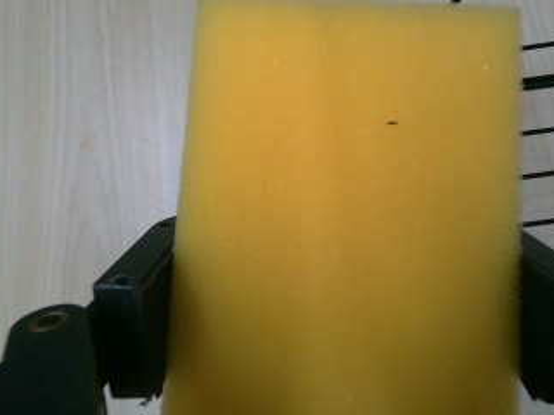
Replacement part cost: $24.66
Q: Is the gap between the camera and the sponge located at (347, 208) smaller than 20 centimetres?
A: Yes.
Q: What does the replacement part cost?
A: The replacement part costs $24.66.
Q: the depth at the spot at (283, 258)?
A: 7.1 centimetres.
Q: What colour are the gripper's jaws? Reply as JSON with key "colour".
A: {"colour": "black"}
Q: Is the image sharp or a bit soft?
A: a bit soft and grainy
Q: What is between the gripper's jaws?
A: a sponge
